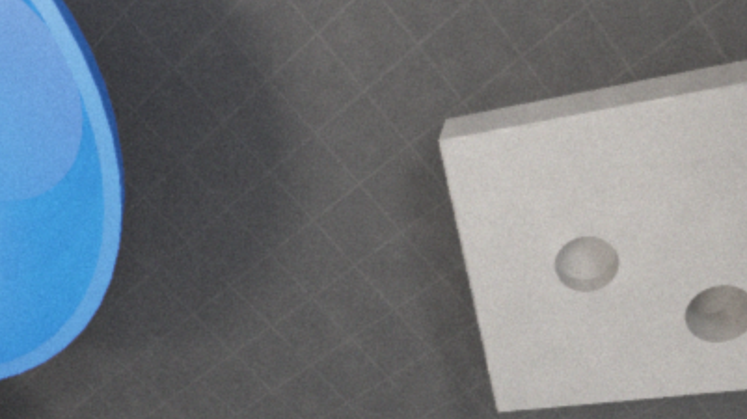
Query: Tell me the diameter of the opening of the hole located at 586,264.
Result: about 1.2 cm
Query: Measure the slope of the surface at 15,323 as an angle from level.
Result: about 59°
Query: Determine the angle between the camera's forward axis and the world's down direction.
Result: about 25°
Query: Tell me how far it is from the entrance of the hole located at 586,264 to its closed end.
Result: about 0.5 cm
